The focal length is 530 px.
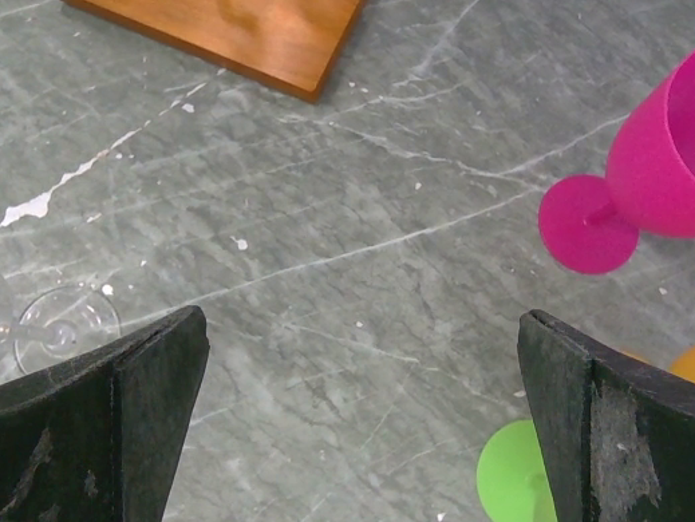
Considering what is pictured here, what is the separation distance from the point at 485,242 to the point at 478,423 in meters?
0.124

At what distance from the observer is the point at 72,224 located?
0.375 metres

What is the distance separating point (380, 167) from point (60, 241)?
228 millimetres

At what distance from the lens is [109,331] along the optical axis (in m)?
0.360

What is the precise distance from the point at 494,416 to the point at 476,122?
0.696 ft

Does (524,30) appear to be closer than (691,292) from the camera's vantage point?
No

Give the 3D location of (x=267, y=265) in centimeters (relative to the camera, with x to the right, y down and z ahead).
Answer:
(-5.5, 0.3, 36.8)

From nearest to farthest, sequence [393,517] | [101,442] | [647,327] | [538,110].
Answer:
[101,442] → [393,517] → [647,327] → [538,110]

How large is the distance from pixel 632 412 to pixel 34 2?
0.487 meters

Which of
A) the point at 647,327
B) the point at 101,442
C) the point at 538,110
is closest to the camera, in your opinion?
the point at 101,442

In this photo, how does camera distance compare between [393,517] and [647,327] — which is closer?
[393,517]

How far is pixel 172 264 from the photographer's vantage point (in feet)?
1.210

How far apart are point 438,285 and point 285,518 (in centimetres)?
18.0

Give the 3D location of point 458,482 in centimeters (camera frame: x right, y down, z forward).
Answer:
(7.2, 14.4, 33.8)

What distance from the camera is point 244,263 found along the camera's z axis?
368mm

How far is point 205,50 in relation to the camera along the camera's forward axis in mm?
383

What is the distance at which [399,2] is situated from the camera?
0.409 m

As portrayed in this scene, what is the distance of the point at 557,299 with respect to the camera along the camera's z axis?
0.361 metres

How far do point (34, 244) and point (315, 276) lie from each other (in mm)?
194

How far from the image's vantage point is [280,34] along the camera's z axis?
1.252ft

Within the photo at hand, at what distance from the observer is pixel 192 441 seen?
34.6 centimetres

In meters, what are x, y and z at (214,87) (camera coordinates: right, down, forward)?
(-0.098, -0.129, 0.395)
